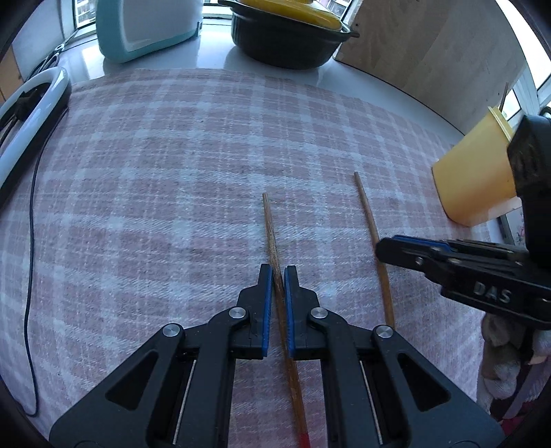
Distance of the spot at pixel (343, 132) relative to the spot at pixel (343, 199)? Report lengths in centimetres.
8.1
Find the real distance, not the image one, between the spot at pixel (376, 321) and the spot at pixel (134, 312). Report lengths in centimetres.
16.8
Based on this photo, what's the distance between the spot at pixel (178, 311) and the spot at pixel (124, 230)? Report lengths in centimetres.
6.2
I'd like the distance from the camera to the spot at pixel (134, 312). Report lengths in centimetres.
9.7
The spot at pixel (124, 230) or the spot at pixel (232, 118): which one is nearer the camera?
spot at pixel (124, 230)
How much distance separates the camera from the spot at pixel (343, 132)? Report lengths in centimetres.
20.0
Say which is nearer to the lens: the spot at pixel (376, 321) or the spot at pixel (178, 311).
spot at pixel (178, 311)
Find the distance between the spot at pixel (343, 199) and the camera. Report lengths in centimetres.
16.7
